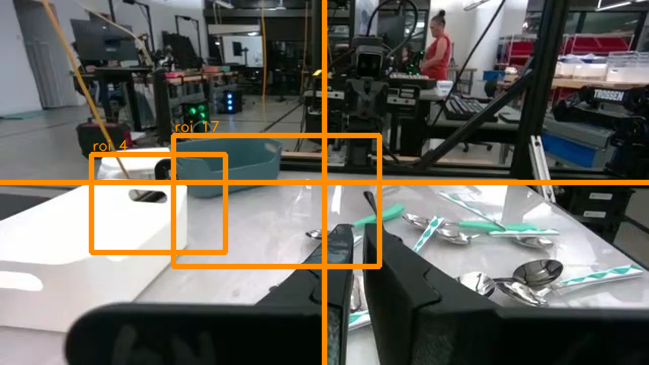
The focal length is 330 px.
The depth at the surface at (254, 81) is four hundred ninety centimetres.
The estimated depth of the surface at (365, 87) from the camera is fifty-six centimetres.
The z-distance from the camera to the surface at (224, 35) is four hundred seventy-one centimetres.
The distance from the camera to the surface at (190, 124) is four hundred forty-six centimetres.
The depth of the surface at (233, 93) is four hundred eighty-five centimetres.
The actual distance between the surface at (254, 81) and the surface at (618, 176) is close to four hundred seventy-eight centimetres.
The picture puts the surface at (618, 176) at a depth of seventy-two centimetres.
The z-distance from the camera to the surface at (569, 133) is two hundred thirty-six centimetres.
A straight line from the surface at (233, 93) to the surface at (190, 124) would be eighty-one centimetres long.
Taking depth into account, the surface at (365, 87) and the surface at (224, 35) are four hundred eighty-six centimetres apart.
